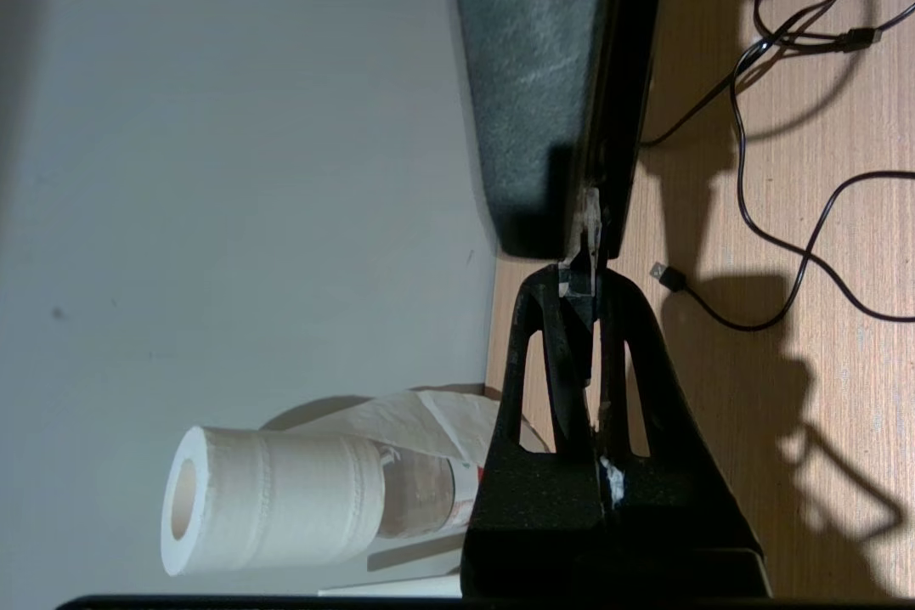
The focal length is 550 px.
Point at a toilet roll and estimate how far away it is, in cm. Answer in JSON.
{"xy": [275, 492], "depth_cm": 31.0}
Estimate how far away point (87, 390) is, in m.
0.34
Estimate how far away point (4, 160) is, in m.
0.32
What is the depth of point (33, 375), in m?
0.32
